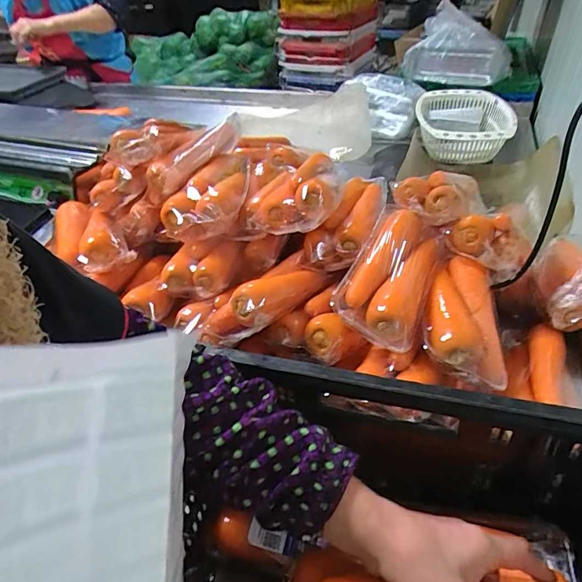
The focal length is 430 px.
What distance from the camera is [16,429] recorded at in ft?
0.330

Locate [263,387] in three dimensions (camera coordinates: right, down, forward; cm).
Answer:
(-2.2, 7.7, 34.2)

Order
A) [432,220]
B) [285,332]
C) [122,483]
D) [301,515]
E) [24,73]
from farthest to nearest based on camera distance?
[24,73], [432,220], [285,332], [301,515], [122,483]

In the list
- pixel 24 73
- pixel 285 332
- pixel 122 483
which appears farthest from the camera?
pixel 24 73

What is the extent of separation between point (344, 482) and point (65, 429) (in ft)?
0.766

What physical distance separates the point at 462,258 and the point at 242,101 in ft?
3.529

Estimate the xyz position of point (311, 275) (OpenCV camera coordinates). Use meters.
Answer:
(0.026, -0.019, 0.532)

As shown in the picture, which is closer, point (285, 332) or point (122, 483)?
point (122, 483)

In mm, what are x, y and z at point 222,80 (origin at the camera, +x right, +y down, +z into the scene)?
(-357, -1098, 2227)

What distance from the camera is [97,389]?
11.7 cm

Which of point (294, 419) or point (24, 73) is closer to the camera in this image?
point (294, 419)

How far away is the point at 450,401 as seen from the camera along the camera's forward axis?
359mm

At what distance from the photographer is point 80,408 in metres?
0.114

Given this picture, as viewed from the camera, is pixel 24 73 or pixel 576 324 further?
pixel 24 73

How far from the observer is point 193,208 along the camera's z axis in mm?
527

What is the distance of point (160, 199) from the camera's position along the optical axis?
0.588 metres

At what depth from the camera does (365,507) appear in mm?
297

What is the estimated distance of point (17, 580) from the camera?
10.6cm

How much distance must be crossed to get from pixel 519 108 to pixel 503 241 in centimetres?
101.2

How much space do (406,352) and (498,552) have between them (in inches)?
7.07

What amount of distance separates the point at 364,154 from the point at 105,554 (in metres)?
1.104

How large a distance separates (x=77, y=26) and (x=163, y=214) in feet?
4.121

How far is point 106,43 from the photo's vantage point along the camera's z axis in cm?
148.8
